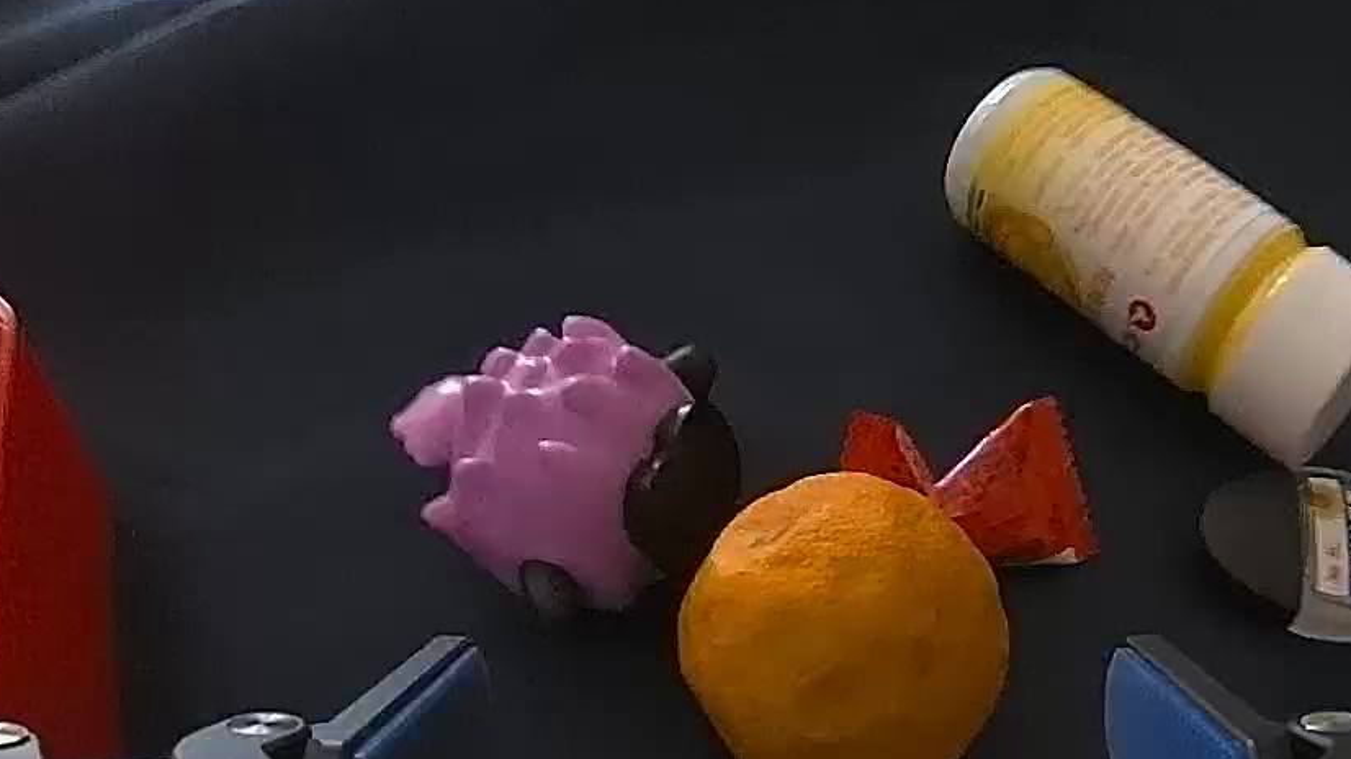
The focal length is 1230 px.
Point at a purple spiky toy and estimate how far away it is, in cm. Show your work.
Location: (589, 458)
Edges: (445, 535), (710, 403)
Span in the image = sqrt((710 - 445)**2 + (535 - 403)**2) = 296 px
Actual span ~ 5.4 cm
Distance from the camera = focal length * actual span / span in the image = 1230 * 5.4 / 296 = 22.4 cm
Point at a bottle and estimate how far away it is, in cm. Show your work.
Location: (1090, 200)
Edges: (1108, 335), (1223, 174)
Span in the image = sqrt((1223 - 1108)**2 + (335 - 174)**2) = 198 px
Actual span ~ 4.4 cm
Distance from the camera = focal length * actual span / span in the image = 1230 * 4.4 / 198 = 27.3 cm
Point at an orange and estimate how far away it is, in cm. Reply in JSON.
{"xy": [844, 643], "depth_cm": 18.3}
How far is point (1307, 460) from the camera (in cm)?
25.4
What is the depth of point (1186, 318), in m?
0.252
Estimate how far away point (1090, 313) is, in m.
0.274
